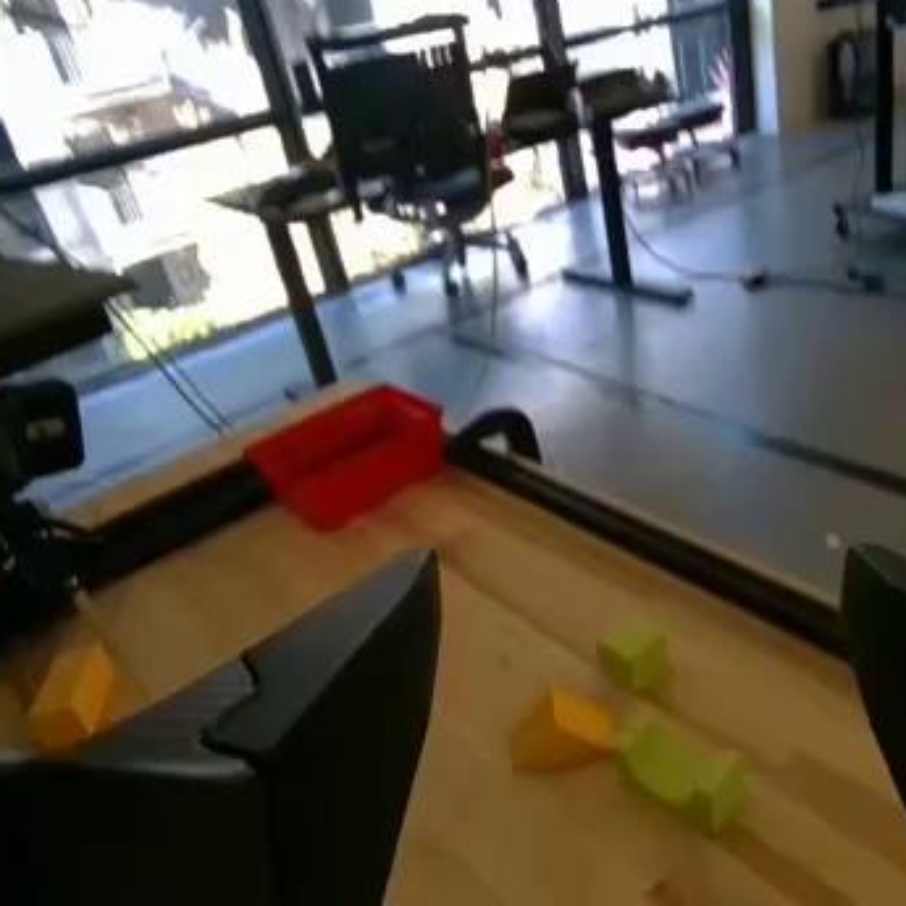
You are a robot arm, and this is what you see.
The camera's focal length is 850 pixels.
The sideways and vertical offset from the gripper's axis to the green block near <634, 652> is 2.6cm to the right and 23.7cm down.
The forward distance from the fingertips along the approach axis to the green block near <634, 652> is 32.4cm.
